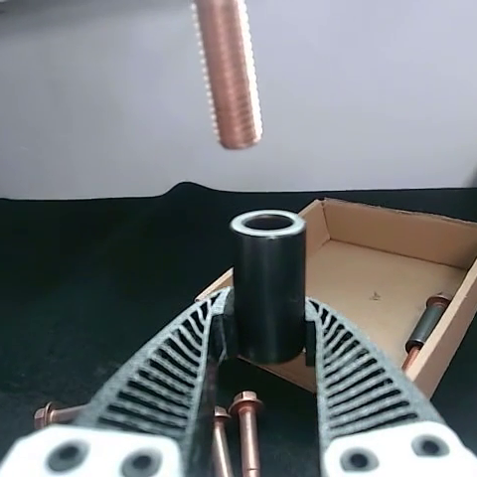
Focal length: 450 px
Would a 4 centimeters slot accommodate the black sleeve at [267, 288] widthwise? Yes
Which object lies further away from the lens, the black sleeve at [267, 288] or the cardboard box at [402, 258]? The cardboard box
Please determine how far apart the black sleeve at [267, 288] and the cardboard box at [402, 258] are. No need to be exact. Approximately 27 centimeters
